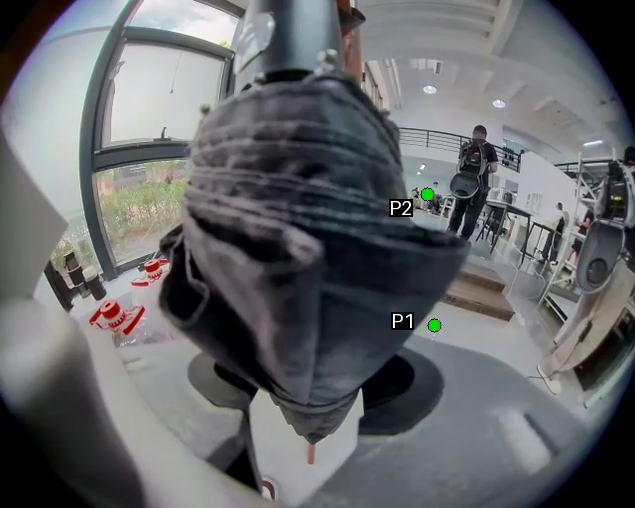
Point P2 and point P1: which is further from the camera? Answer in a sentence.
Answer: Between point P2 and point P1, the one lying at greater depth is point P2.
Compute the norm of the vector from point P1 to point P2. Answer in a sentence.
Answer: The vector from point P1 to point P2 has a length of 19.4 ft.
